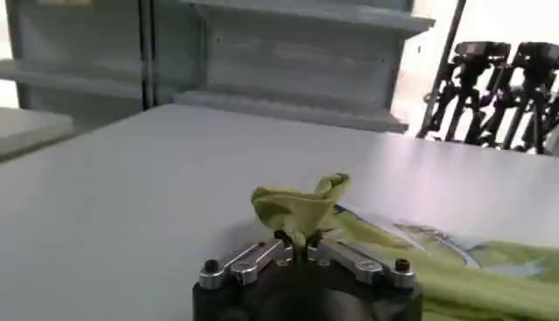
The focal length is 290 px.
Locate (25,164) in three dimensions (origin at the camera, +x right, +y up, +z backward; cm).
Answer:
(-28.5, 0.0, -32.0)

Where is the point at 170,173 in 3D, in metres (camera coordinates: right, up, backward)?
(-0.131, -0.011, -0.344)

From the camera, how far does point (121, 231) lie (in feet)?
0.764

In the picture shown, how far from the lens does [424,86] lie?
1.400 m

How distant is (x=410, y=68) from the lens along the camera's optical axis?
4.488ft

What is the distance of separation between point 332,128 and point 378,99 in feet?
2.838

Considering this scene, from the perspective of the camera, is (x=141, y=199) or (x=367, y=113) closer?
(x=141, y=199)

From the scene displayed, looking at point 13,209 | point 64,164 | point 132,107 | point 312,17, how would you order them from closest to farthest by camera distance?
point 13,209, point 64,164, point 312,17, point 132,107

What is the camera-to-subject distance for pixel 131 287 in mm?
183

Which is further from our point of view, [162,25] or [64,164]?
[162,25]

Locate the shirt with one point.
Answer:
[297,205]

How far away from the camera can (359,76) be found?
1363mm

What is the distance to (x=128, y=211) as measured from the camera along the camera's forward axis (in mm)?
260

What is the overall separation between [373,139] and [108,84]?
3.602ft

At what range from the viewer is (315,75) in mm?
1378

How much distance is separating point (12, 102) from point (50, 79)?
2.385 ft

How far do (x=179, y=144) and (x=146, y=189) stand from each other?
0.487 feet

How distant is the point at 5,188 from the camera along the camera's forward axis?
0.271 meters
